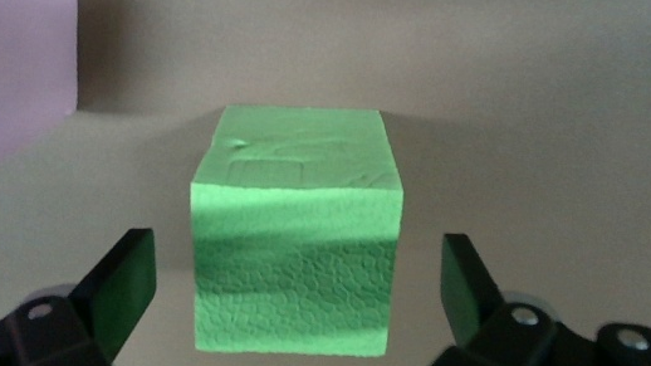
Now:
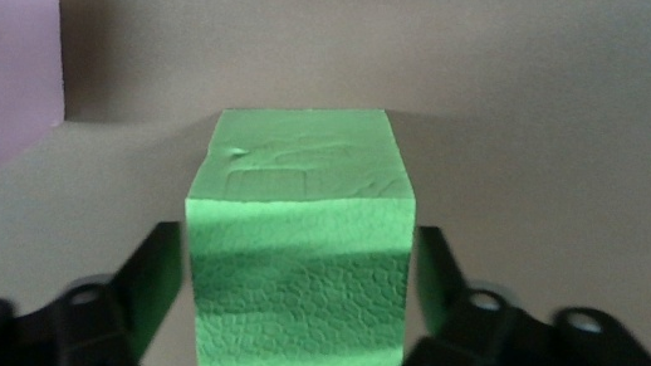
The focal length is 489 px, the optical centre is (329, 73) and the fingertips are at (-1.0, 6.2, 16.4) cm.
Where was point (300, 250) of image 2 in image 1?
[295, 235]
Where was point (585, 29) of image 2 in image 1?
[569, 42]
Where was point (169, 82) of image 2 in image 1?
[177, 77]
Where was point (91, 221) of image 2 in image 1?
[96, 207]
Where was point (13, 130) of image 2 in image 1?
[30, 116]
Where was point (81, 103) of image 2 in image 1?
[93, 94]
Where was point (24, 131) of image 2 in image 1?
[39, 118]
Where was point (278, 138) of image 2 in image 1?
[278, 133]
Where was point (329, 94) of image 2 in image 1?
[328, 95]
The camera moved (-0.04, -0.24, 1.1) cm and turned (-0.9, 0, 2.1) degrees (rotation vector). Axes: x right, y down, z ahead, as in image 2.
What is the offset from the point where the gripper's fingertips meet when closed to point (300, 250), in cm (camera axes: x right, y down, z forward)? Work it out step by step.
In image 1: (295, 235)
Lens distortion: small
Without the rotation = (295, 235) rotated by (0.9, 0, -2.1) degrees = (301, 228)
Disparity in y = 228 − 250 = -22 px
Pixels from centre = 228 − 73 = 155 px
Depth = (focal length × move down − pixels from centre × move ahead) / disparity = (489 × (-0.24) − 155 × 1.1) / (-22) = (-117.36 − 170.5) / (-22) = -287.86 / (-22) = 13.1 cm
Right of the camera = (x − centre x) × depth / focal length = (300 − 329) × 13.1 / 489 = -0.8 cm
Down from the camera = (y − centre y) × depth / focal length = (250 − 73) × 13.1 / 489 = 4.7 cm
Offset = (right, down, depth) − fingertips = (-0.8, 4.7, 13.1) − (-1.0, 6.2, 16.4) = (0.2, -1.5, -3.3) cm
If I closed now, would that point be between the fingertips? maybe
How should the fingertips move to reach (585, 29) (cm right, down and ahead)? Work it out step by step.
In image 1: (569, 42)
Lens distortion: small
Without the rotation = (569, 42) rotated by (0.9, 0, -2.1) degrees = (568, 25)
Disparity in x = 568 − 585 = -17 px
Pixels from centre = 568 − 329 = 239 px
Depth = (focal length × move right − pixels from centre × move ahead) / disparity = (489 × (-0.04) − 239 × 1.1) / (-17) = (-19.56 − 262.9) / (-17) = -282.46 / (-17) = 16.6 cm
Right of the camera = (x − centre x) × depth / focal length = (585 − 329) × 16.6 / 489 = 8.7 cm
Down from the camera = (y − centre y) × depth / focal length = (29 − 73) × 16.6 / 489 = -1.5 cm
Offset = (right, down, depth) − fingertips = (8.7, -1.5, 16.6) − (-1.0, 6.2, 16.4) = (9.7, -7.7, 0.2) cm
If I closed now, would that point be between the fingertips? no
